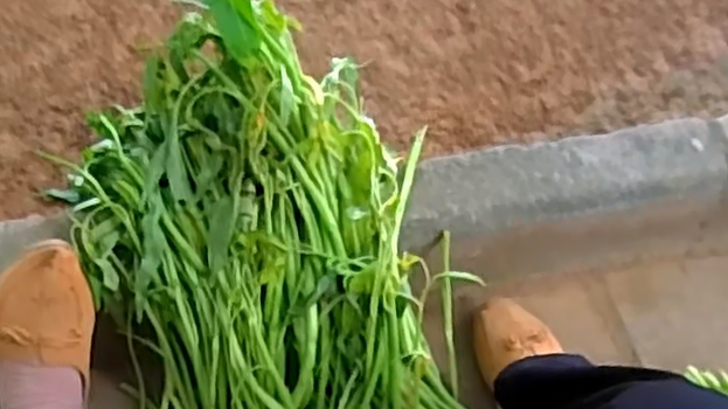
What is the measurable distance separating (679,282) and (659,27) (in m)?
0.338

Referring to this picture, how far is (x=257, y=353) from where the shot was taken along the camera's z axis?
0.722 m

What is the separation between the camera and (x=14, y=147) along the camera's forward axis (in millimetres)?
918

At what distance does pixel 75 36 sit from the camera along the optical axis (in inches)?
40.12

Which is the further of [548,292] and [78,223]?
[548,292]

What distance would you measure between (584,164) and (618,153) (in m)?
0.042

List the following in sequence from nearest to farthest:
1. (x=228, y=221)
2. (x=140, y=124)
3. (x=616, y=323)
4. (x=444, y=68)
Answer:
(x=228, y=221)
(x=140, y=124)
(x=616, y=323)
(x=444, y=68)

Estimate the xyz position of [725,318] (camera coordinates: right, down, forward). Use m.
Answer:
(0.406, 0.129, 0.898)

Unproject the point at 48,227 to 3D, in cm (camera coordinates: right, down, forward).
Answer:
(-30.9, 2.3, 78.6)

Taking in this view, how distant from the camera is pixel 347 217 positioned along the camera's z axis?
2.478ft

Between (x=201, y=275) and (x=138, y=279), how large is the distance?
0.204 ft

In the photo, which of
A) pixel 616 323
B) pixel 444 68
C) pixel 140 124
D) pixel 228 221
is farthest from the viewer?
pixel 444 68

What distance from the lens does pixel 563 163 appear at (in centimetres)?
84.5

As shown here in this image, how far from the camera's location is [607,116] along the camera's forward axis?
962 mm

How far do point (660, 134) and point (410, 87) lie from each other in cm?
29.4

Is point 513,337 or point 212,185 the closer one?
point 212,185

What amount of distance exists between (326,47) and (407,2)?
0.127m

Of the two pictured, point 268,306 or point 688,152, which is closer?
point 268,306

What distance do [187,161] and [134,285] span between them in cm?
12.6

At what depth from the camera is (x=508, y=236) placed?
83.5 centimetres

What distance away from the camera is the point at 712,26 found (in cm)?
105.5

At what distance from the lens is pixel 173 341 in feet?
2.458

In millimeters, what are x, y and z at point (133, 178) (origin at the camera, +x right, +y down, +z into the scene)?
(-213, -23, 745)
